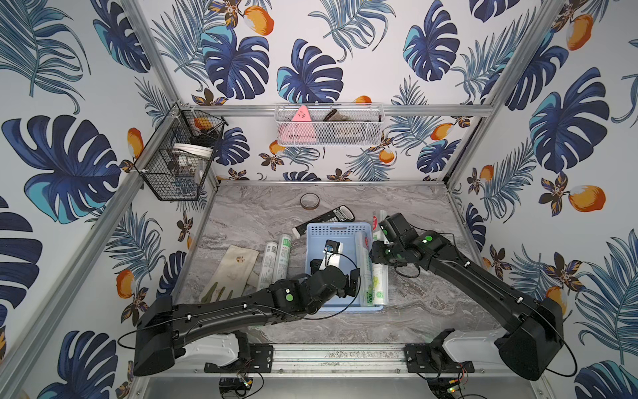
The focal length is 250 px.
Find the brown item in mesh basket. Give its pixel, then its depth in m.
(334, 115), 0.919 m
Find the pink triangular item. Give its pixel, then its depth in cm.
(301, 130), 88.6 cm
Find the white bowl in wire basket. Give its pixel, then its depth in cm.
(181, 152), 79.4 cm
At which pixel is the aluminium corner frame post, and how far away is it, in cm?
(549, 14), 71.2 cm
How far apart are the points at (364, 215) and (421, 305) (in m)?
0.426
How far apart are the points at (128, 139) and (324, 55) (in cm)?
65.6
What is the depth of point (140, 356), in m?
0.428
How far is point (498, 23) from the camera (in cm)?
76.0
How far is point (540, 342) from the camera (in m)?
0.393
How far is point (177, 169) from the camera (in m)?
0.974
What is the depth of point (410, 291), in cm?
89.9
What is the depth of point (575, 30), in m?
0.663
